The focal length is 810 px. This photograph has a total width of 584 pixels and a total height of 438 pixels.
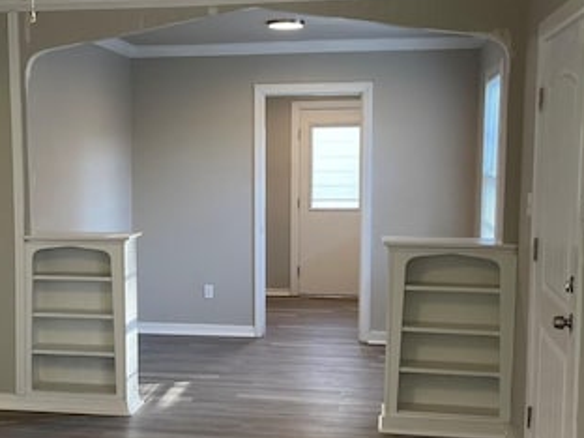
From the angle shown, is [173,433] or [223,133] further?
[223,133]

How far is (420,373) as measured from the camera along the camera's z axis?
182 inches

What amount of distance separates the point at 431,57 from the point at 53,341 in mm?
3752

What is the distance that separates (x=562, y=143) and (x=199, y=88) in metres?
4.07

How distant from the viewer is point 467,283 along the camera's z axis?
15.2 feet

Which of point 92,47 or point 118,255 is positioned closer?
point 118,255

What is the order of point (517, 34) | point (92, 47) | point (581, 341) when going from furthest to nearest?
point (92, 47) → point (517, 34) → point (581, 341)

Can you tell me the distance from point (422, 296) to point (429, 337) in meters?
0.24

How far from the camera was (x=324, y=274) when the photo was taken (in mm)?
8814

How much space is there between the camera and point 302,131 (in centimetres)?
872

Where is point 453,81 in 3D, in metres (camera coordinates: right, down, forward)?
(1.26, -1.09, 6.69)

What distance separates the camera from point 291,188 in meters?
8.76

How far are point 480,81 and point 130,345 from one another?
11.6 ft

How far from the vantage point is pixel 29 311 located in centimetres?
471

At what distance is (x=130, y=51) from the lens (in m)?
6.75

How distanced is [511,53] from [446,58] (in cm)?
234

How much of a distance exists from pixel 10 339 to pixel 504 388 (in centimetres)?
283

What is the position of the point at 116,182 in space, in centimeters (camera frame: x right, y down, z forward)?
(-145, -30, 662)

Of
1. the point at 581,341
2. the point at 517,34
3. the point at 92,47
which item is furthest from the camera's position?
the point at 92,47

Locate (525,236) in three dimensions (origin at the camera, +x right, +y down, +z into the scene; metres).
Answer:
(1.15, 0.09, 4.25)

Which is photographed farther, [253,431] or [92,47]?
[92,47]

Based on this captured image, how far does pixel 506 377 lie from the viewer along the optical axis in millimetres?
4538

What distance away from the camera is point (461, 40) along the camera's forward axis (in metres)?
6.59
